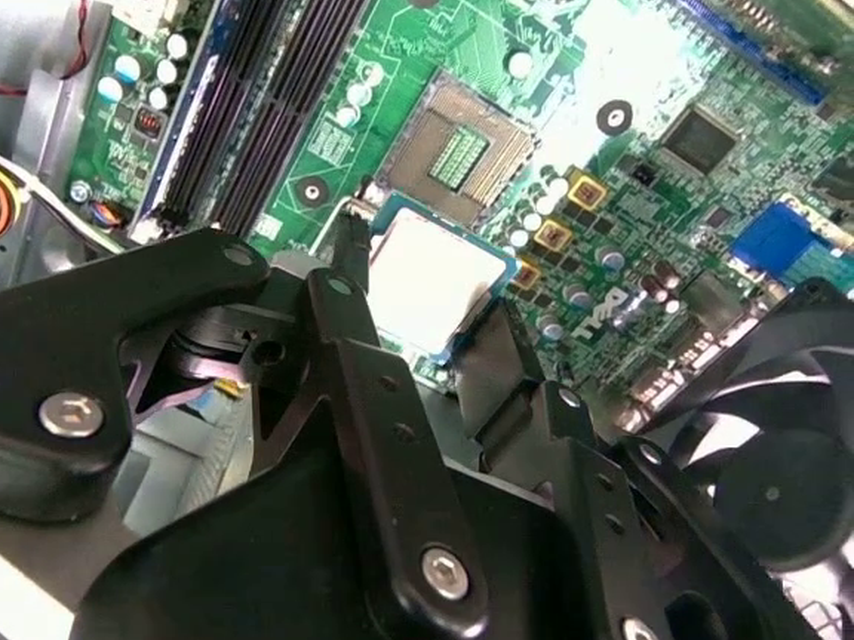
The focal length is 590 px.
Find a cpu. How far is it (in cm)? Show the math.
Location: (427, 267)
Edges: (390, 340), (456, 226)
Span in pixels = √((456 − 390)² + (340 − 226)²) = 132 px
Real span ≈ 3.5 cm
Depth = focal length × real span ÷ span in pixels = 590 × 3.5 ÷ 132 = 15.6 cm
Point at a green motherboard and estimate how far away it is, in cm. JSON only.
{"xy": [602, 62], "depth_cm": 18.5}
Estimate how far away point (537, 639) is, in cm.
6.9
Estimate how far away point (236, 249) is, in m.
0.108
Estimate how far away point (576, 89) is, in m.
0.190
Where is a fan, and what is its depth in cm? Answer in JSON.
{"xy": [780, 492], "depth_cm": 14.6}
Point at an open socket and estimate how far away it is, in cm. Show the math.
Location: (457, 151)
Edges: (408, 124), (508, 182)
Span in pixels = √((508 − 408)² + (182 − 124)²) = 116 px
Real span ≈ 4.0 cm
Depth = focal length × real span ÷ span in pixels = 590 × 4.0 ÷ 116 = 20.3 cm
